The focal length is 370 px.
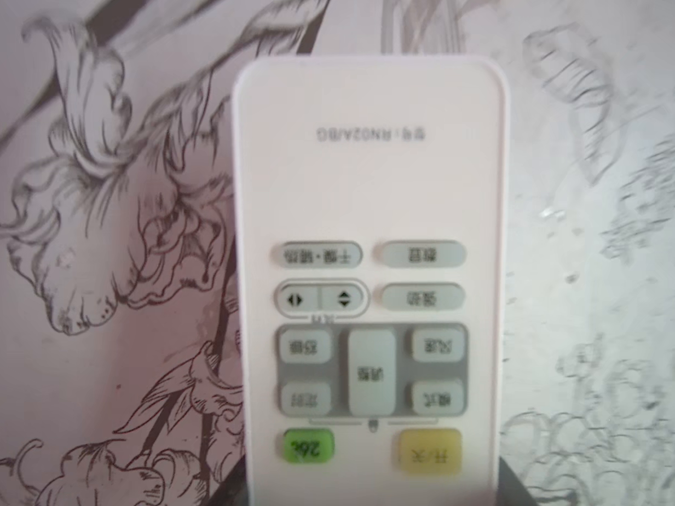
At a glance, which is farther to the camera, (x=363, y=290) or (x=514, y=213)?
(x=514, y=213)

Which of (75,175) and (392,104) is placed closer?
(392,104)

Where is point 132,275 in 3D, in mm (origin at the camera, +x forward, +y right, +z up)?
(149, -77, -8)

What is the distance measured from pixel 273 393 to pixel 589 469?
0.16m

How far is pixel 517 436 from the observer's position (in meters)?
0.15

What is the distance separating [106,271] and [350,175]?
11.9cm

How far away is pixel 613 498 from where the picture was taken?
0.15 metres

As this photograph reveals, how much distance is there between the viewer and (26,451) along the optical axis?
147 millimetres

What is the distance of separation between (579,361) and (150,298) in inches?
7.16

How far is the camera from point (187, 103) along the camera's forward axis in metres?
0.15

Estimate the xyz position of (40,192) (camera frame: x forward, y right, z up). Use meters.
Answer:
(0.149, -0.109, 0.021)

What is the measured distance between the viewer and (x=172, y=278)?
14.9cm

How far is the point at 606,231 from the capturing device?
0.15m

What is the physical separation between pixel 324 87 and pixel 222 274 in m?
0.10

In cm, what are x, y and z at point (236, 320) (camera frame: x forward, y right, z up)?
(15.0, -3.9, -2.5)

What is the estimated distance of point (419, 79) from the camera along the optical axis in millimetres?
72

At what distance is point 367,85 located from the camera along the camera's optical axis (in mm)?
72

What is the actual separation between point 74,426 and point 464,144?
0.549 ft

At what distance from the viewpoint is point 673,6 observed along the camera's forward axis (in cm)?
15.6
